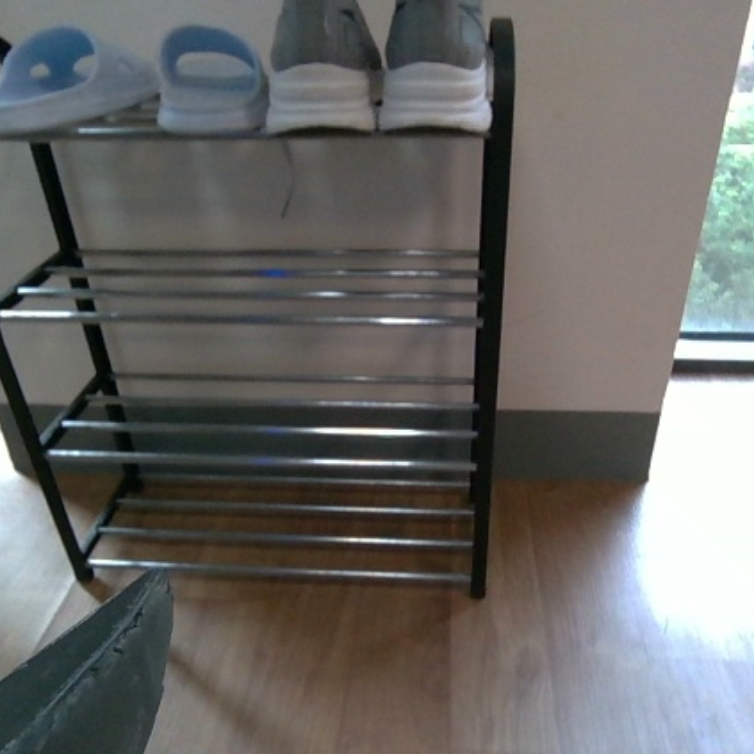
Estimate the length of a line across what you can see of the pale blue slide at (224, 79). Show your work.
Actual size ≈ 8.1 cm
Opposite edges: (161, 79), (266, 79)
Size in the image = 266 − 161 = 105 px
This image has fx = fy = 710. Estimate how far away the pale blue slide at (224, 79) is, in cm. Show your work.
Distance from the camera = focal length × actual size ÷ size in the image = 710 × 8.1 ÷ 105 = 54.8 cm
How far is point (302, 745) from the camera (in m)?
0.663
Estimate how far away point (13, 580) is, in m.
0.851
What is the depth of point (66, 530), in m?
0.831
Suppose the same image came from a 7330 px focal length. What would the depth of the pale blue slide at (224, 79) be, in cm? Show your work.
Distance from the camera = focal length × actual size ÷ size in the image = 7330 × 8.1 ÷ 105 = 565.5 cm
